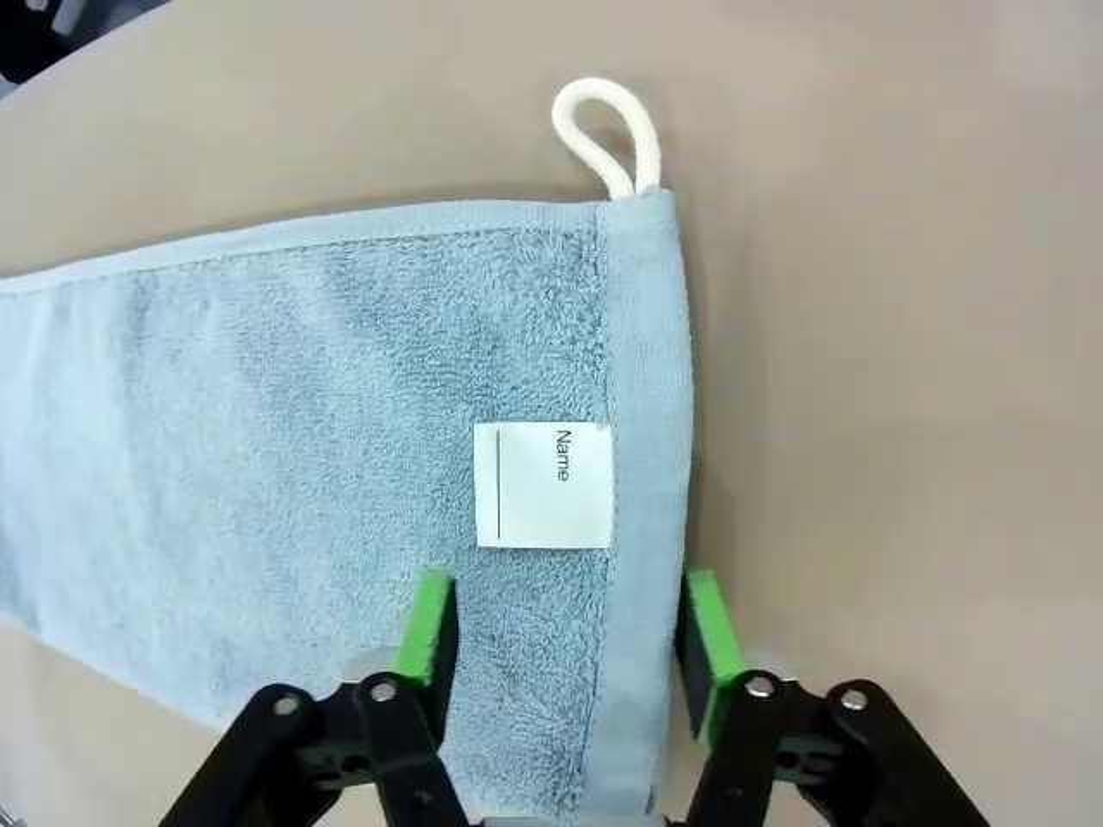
Splitting the photo down the middle, which half would be safe to throw away if the part of the towel at (238, 412) is needed, right or left? Answer in JSON.

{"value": "right"}

To get rid of the part of the towel at (238, 412) with a single half-width crop, which side should I cut away, left or right? Answer in JSON.

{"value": "left"}

